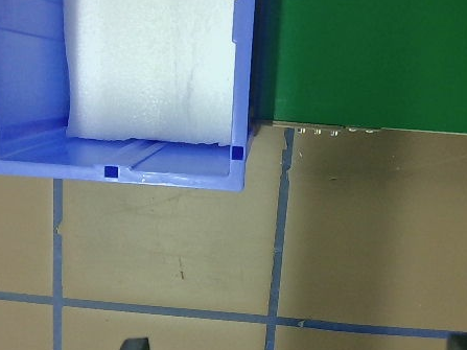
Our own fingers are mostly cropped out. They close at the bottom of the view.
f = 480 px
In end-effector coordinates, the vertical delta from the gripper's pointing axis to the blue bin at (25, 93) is 4in up.
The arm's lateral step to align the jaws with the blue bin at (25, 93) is 8in to the left.
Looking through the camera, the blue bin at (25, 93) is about 16in away.
